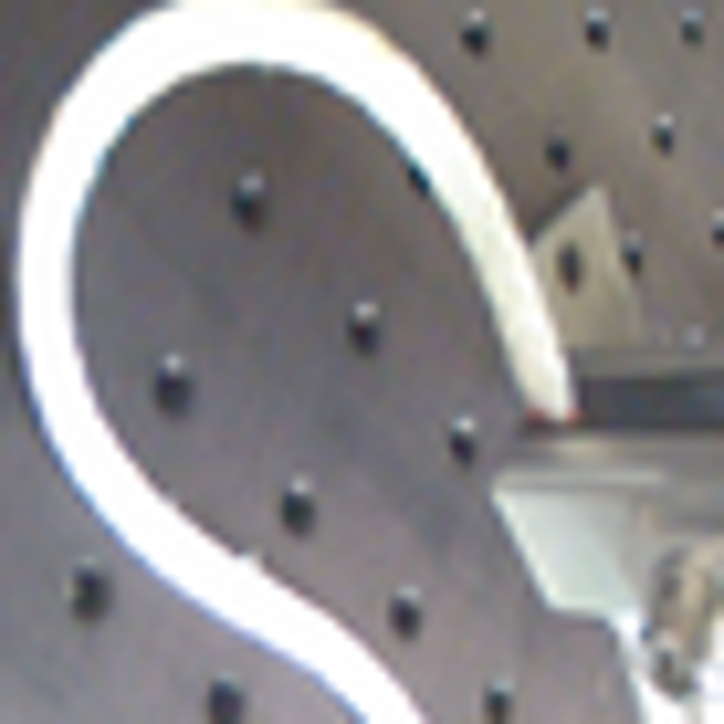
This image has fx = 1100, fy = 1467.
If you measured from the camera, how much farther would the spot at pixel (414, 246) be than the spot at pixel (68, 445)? 4.5 cm
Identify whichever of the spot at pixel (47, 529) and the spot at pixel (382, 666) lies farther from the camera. the spot at pixel (382, 666)
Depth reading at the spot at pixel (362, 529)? 17.1 cm
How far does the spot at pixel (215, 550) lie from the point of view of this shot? 15.2 cm
